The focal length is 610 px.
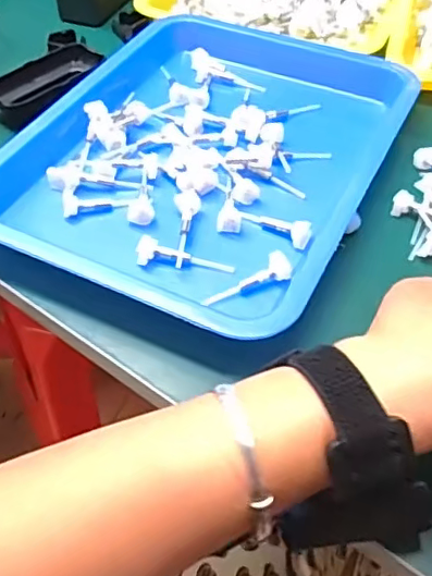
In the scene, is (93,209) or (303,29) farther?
(303,29)

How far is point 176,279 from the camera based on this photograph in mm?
411

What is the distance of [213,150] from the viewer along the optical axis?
0.48 meters

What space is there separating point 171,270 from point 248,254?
5.5 centimetres

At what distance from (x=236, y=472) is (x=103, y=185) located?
0.963 feet

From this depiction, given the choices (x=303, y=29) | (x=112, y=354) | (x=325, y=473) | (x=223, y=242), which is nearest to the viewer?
(x=325, y=473)

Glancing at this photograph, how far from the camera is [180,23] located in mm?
575

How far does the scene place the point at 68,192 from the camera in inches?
17.92

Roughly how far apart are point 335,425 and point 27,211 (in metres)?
0.31

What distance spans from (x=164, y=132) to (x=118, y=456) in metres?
0.33

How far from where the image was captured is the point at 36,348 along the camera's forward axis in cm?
75.5

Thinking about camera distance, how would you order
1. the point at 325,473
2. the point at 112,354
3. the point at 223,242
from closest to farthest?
the point at 325,473 < the point at 112,354 < the point at 223,242

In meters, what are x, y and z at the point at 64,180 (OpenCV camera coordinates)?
(-0.116, -0.083, 0.464)

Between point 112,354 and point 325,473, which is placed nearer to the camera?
point 325,473

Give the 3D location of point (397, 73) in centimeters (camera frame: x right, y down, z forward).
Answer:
(15.6, -18.4, 51.5)

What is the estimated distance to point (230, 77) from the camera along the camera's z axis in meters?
0.57

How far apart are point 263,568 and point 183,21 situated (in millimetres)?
501

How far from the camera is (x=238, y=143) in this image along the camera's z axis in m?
0.49

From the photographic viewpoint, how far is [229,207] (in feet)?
1.45

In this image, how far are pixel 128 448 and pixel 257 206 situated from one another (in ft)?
0.82

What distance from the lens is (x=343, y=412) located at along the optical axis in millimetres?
243

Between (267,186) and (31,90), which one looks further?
(31,90)

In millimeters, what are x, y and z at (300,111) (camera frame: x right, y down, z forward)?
(74, -154, 527)
